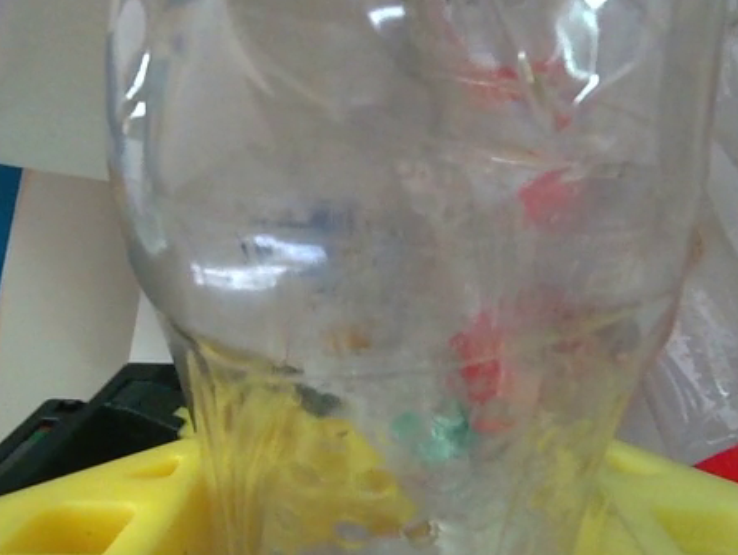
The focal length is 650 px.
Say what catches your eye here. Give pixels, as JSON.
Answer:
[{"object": "clear bottle", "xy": [417, 217]}]

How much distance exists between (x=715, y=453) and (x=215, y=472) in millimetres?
181

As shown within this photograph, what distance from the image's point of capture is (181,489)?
0.075 m

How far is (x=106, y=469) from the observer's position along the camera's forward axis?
0.265 feet

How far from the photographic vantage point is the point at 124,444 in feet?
0.531

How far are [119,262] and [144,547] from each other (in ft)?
2.412

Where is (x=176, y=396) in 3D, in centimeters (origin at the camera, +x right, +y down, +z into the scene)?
(-4.7, 2.9, 16.2)

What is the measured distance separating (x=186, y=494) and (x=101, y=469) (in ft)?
0.045

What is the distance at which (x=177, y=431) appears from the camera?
0.156 metres

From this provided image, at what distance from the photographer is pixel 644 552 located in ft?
0.205

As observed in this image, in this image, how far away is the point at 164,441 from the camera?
159mm

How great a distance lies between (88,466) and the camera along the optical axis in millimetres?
155

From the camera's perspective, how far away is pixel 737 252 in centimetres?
26.4

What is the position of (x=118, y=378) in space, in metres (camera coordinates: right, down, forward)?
(-0.064, 0.026, 0.169)

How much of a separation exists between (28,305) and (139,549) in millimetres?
715
